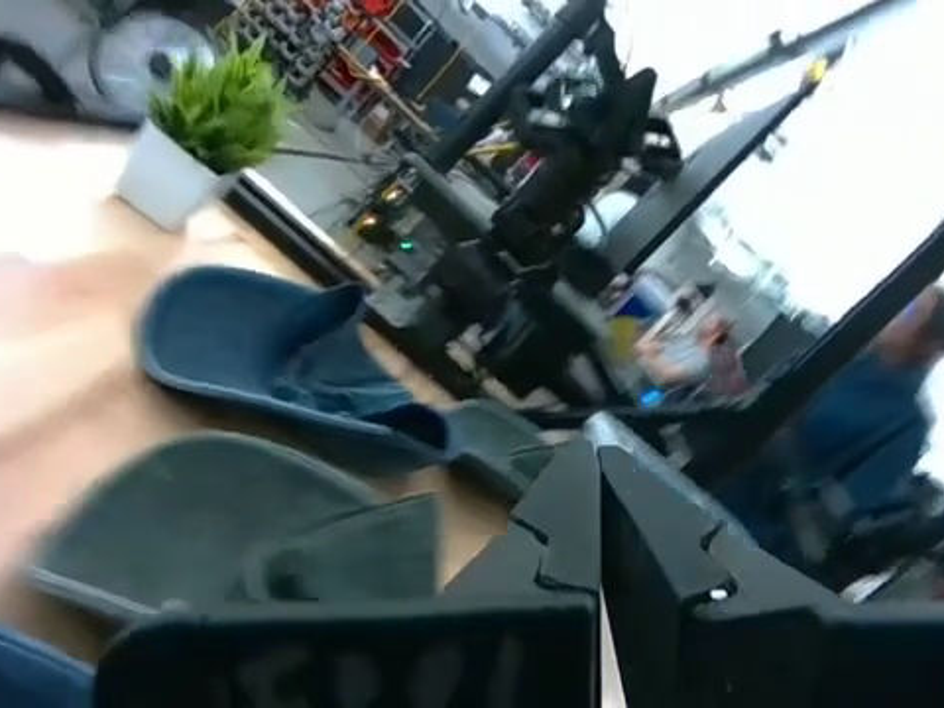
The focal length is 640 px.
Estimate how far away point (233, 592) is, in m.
0.298
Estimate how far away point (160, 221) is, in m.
0.545
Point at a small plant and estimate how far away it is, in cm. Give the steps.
Pixel: (221, 109)
Opposite edges: (172, 137), (280, 81)
Size in pixels = sqrt((280 - 172)**2 + (137 - 81)**2) = 122 px
Real size ~ 10.1 cm
Depth = focal length * real size / size in pixels = 640 * 10.1 / 122 = 53.0 cm
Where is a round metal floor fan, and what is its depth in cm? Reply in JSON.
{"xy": [148, 42], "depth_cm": 280.0}
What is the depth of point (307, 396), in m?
0.505
